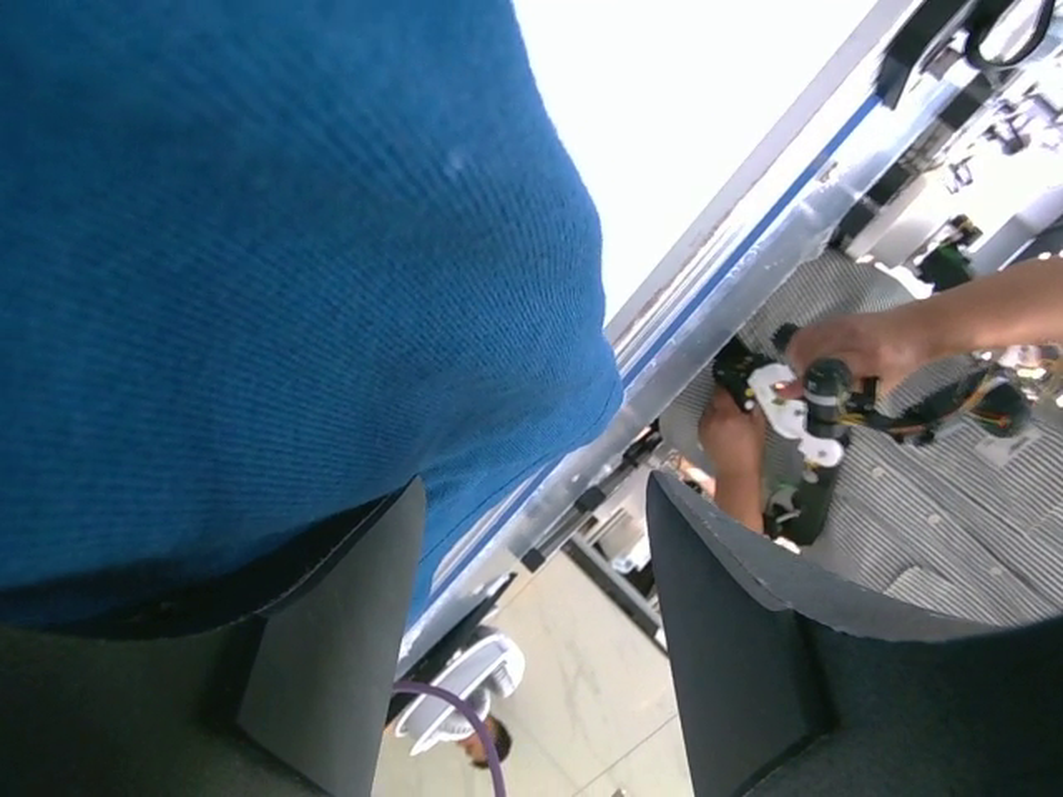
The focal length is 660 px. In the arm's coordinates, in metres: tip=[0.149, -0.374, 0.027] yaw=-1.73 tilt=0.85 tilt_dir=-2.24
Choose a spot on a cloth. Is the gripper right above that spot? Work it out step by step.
Cloth: at (301, 236)
Where the gripper would land: (471, 440)
Error right in the image ≈ -0.007 m
Error up in the image ≈ 0.083 m
Image right, in the arm's axes = (cos(yaw), sin(yaw)) = (cos(-1.73), sin(-1.73)) = (-0.159, -0.987)
Image up, in the arm's axes = (-sin(yaw), cos(yaw)) = (0.987, -0.159)
Move = error right × image right + error up × image up = -0.007 × (-0.159, -0.987) + 0.083 × (0.987, -0.159) = (0.083, -0.006) m
New position = tip + move = (0.149, -0.374) + (0.083, -0.006) = (0.232, -0.380) m
Distance to move = √(0.083² + (-0.006)²) = 0.083 m
Lined up (within 0.02 m)? 0.083 ≥ 0.02, so no
